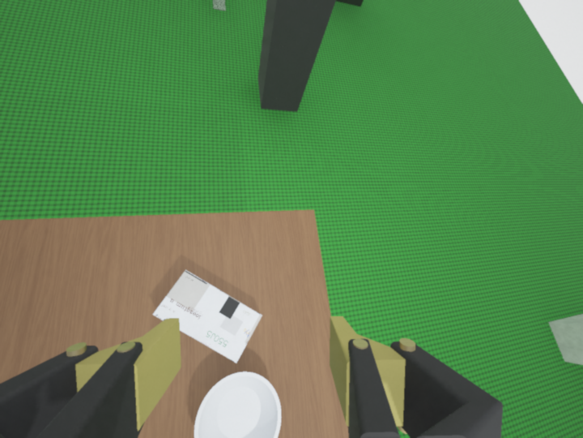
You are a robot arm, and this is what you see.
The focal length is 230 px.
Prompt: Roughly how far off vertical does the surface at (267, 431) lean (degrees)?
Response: 37 degrees

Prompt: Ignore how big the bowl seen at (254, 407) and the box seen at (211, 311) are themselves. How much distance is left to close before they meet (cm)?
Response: 1.2 cm

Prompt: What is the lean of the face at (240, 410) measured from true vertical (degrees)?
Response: 90 degrees

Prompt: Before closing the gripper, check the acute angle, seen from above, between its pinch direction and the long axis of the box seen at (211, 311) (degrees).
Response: 29 degrees

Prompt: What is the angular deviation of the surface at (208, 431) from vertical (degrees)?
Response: 40 degrees

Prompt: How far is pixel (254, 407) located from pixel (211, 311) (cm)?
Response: 15.3 cm

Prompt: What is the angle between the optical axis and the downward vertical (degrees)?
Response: 23 degrees

